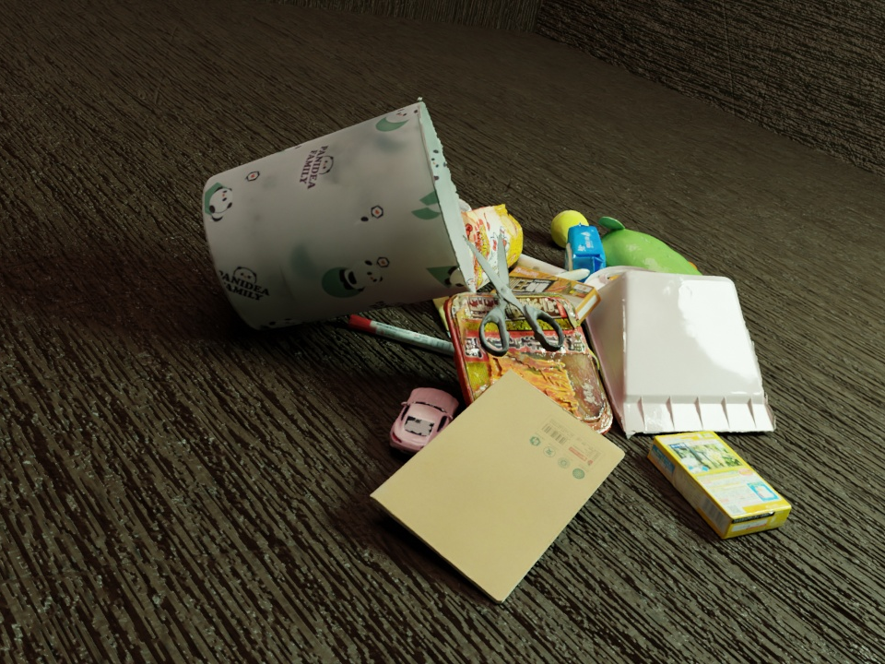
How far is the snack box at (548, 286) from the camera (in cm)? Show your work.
Opposite edges: (510, 271), (593, 308)
Actual size ≈ 11.8 cm
Size in pixels = √((593 − 510)² + (308 − 271)²) = 91 px
Focal length ≈ 850 px
Depth = focal length × actual size / size in pixels = 850 × 11.8 / 91 = 110.2 cm
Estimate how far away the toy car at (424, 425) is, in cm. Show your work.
Opposite edges: (443, 390), (397, 449)
Actual size ≈ 7.8 cm
Size in pixels = √((443 − 397)² + (449 − 390)²) = 75 px
Depth = focal length × actual size / size in pixels = 850 × 7.8 / 75 = 88.4 cm
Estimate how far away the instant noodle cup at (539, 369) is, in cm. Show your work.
Opposite edges: (439, 300), (609, 429)
Actual size ≈ 23.3 cm
Size in pixels = √((609 − 439)² + (429 − 300)²) = 213 px
Depth = focal length × actual size / size in pixels = 850 × 23.3 / 213 = 93.0 cm
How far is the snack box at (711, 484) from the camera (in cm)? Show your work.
Opposite edges: (664, 435), (765, 531)
Actual size ≈ 15.1 cm
Size in pixels = √((765 − 664)² + (531 − 435)²) = 139 px
Depth = focal length × actual size / size in pixels = 850 × 15.1 / 139 = 92.3 cm
